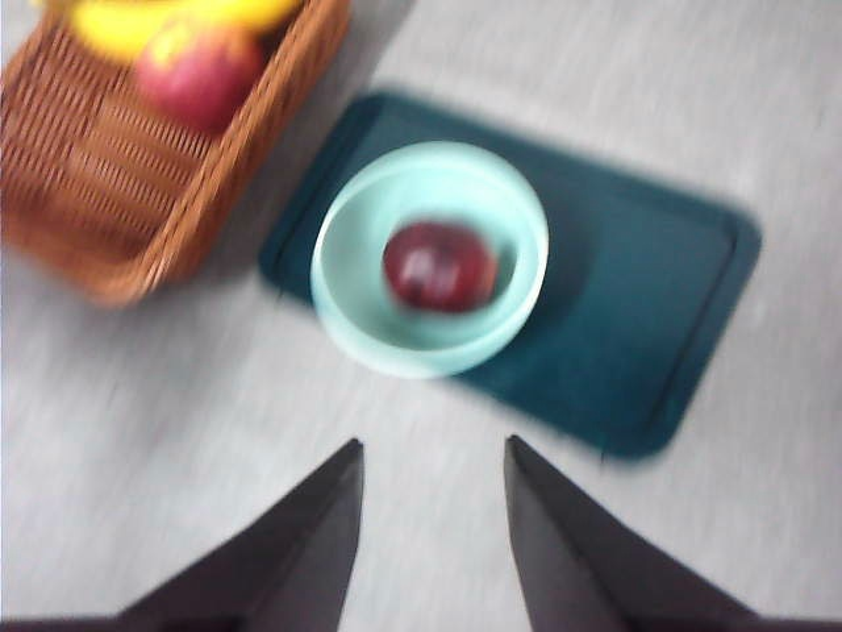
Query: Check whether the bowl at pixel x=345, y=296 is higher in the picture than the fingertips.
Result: Yep.
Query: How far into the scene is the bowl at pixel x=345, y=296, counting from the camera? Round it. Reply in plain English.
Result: The depth is 32 centimetres.
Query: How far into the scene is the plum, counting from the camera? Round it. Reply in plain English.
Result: The depth is 29 centimetres.
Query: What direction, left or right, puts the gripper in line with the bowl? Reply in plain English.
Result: Left, I think.
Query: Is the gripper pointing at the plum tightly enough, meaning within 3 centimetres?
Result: yep
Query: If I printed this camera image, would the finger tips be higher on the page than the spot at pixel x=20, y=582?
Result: Yep.
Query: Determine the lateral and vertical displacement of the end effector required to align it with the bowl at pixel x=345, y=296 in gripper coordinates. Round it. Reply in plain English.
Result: The gripper should go 5 centimetres left and 4 centimetres down.
